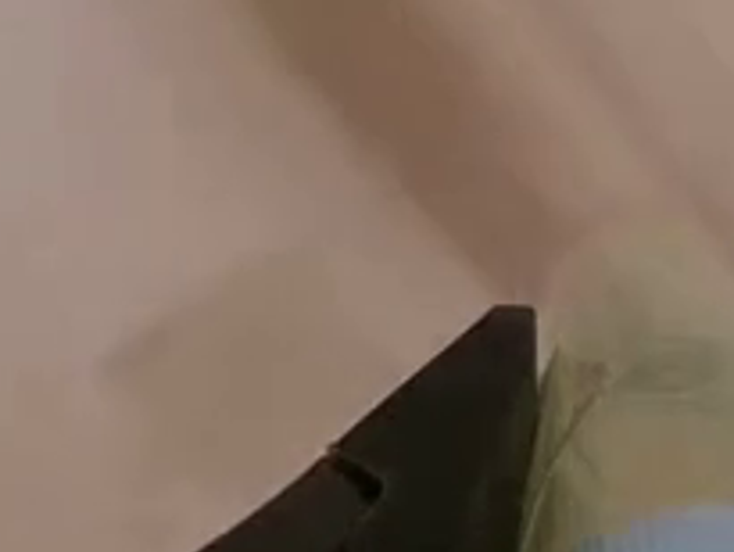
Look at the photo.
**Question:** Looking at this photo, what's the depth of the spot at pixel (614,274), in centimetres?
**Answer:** 24.1cm

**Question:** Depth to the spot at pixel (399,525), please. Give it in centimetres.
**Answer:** 6.8cm

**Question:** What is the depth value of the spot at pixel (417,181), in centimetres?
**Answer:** 23.4cm

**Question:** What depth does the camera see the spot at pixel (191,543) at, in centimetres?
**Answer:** 25.3cm

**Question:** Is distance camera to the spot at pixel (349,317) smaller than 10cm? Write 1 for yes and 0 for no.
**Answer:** 0

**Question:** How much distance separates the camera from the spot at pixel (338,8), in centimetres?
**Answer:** 22.5cm

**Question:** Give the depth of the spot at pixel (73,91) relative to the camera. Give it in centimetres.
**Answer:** 22.8cm

